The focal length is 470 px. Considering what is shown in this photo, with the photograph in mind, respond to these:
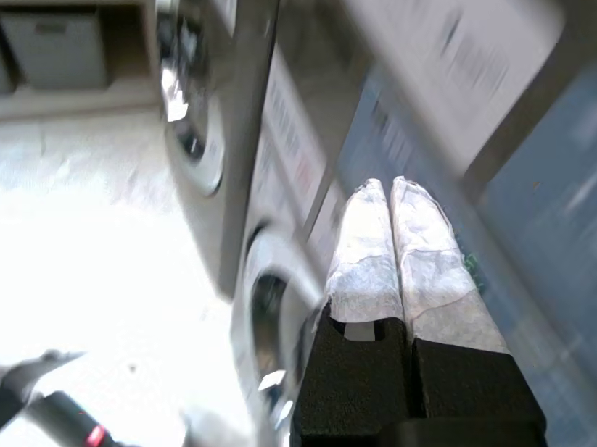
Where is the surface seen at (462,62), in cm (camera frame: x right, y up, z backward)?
(8.1, 8.0, -22.5)

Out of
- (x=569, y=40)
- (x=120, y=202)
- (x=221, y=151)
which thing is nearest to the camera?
(x=569, y=40)

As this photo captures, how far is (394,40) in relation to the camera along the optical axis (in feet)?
0.894

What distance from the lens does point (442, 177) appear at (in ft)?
0.863

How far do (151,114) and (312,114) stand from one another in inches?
53.74

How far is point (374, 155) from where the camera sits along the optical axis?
0.329 m

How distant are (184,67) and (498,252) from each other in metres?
0.924

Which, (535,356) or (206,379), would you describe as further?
(206,379)

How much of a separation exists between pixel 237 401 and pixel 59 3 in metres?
1.165

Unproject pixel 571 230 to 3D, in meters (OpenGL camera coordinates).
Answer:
(0.118, -0.003, -0.192)

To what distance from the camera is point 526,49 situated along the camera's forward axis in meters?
0.188

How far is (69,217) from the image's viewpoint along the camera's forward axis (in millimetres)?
1427

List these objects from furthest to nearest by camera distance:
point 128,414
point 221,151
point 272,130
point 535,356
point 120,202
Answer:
point 120,202 → point 128,414 → point 221,151 → point 272,130 → point 535,356

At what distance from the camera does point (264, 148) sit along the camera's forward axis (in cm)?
59.3

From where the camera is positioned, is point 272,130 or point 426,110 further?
point 272,130

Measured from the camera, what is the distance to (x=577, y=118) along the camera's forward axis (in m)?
0.175

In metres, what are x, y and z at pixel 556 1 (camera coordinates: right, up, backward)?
(0.100, 0.087, -0.170)

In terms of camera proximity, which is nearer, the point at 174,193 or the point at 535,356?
the point at 535,356

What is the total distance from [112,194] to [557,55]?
4.811 ft

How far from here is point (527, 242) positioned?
0.709 ft

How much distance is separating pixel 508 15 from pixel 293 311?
531mm

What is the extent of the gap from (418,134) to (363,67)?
7.1 cm

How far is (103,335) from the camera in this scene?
4.158ft
